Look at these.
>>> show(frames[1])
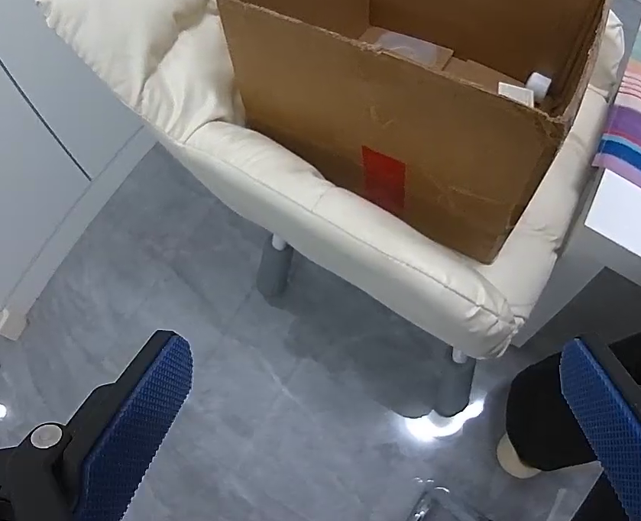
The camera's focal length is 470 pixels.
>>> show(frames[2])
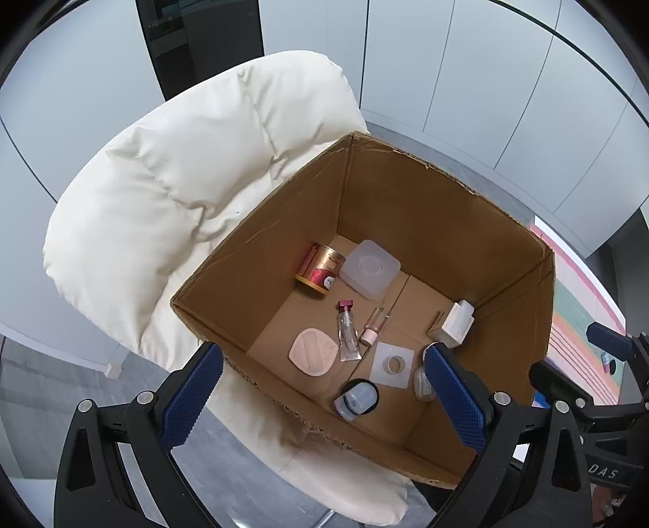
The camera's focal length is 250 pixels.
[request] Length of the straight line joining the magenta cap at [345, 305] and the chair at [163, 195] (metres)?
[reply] About 0.301 meters
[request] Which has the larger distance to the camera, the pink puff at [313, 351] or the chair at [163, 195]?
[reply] The pink puff
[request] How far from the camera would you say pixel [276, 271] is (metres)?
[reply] About 0.313 meters
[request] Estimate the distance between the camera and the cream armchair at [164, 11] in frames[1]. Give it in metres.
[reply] About 0.407 meters
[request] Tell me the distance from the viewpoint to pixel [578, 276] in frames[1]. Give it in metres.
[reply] About 0.511 meters
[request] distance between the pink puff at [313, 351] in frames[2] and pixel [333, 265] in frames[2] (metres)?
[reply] About 0.132 meters
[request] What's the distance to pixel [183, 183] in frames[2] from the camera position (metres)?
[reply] About 0.256 meters
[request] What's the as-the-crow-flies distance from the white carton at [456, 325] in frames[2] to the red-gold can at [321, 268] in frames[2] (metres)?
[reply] About 0.227 meters
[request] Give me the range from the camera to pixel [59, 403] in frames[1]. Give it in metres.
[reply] About 0.891 meters
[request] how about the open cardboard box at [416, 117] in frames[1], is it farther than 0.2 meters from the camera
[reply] Yes
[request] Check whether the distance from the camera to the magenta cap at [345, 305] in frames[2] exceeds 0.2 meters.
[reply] Yes
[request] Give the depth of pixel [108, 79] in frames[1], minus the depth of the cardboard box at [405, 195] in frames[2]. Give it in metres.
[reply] 0.084 meters
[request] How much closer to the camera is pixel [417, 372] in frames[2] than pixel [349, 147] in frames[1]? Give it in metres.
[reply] 0.073 meters
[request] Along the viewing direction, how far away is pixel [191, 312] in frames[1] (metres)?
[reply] About 0.948 meters
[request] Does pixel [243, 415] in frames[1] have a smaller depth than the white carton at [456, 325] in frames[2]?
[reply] No
